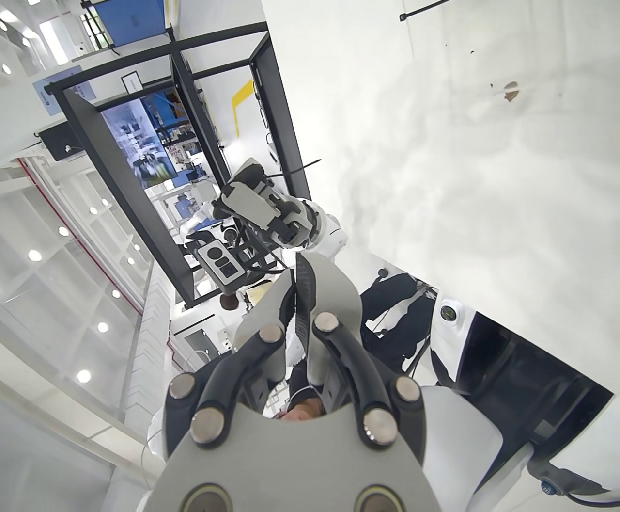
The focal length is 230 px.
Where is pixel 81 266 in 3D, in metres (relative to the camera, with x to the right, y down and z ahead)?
(-3.428, 0.162, 3.590)

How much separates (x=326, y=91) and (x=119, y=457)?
4.038 meters

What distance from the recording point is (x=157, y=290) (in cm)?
450.7

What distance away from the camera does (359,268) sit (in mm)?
1701

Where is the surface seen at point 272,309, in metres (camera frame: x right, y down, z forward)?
(-0.011, 0.023, 0.097)

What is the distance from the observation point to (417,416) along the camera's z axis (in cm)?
6.3

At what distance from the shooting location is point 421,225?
317 millimetres

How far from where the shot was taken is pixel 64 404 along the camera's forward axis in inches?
86.93

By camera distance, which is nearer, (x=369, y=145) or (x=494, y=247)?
(x=494, y=247)

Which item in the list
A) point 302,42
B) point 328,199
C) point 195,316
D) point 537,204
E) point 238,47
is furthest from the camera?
point 195,316

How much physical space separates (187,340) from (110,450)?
2.181 metres

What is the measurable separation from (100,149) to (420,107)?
0.828m

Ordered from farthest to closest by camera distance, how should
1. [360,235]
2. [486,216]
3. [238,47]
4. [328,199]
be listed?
[238,47]
[328,199]
[360,235]
[486,216]

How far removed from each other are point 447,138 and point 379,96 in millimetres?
107

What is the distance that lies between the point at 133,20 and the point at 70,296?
3.715 meters

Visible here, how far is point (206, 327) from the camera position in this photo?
4.658 meters

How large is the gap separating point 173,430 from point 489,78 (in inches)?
11.45

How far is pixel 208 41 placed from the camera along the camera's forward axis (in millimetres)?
606

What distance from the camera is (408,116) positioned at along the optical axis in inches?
10.09

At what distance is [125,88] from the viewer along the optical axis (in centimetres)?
287.9

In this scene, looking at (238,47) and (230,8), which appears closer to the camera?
(230,8)

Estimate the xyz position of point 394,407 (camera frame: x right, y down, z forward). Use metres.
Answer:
(0.028, 0.043, 0.065)
